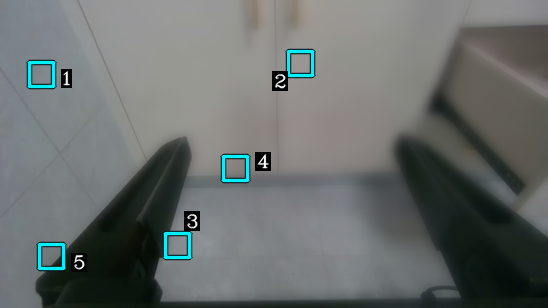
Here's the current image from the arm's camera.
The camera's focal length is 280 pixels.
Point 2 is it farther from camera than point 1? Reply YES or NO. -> YES.
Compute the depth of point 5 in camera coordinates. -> 49.8cm.
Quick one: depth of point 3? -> 84.7cm.
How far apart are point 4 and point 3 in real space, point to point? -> 29.2cm.
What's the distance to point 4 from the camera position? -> 89.2cm.
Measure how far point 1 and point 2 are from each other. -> 51.5cm.
